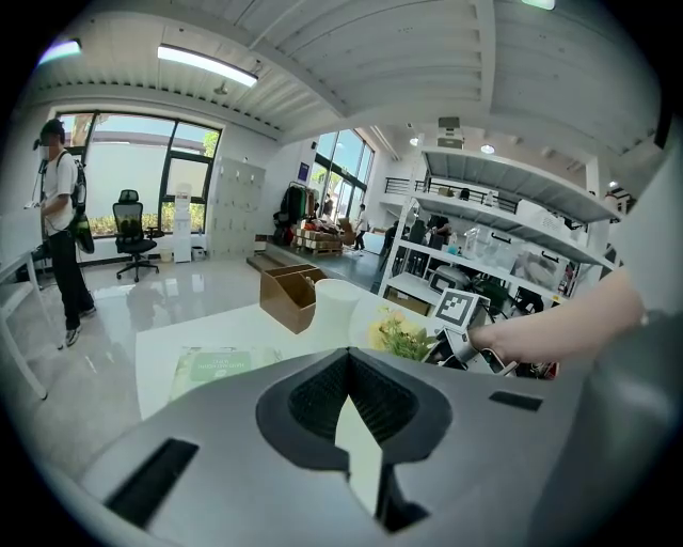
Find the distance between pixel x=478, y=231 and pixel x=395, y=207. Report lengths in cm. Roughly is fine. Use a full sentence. Measured in 3D, the distance from pixel x=478, y=231 to pixel x=395, y=207 is 644 cm.
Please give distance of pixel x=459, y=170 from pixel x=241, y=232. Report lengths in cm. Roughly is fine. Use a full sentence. Going straight from pixel x=459, y=170 to pixel x=241, y=232 covers 340 cm.
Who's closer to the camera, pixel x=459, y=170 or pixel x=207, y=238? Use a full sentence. The nearer to the camera, of pixel x=459, y=170 and pixel x=207, y=238, is pixel x=459, y=170.
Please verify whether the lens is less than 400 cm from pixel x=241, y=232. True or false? true
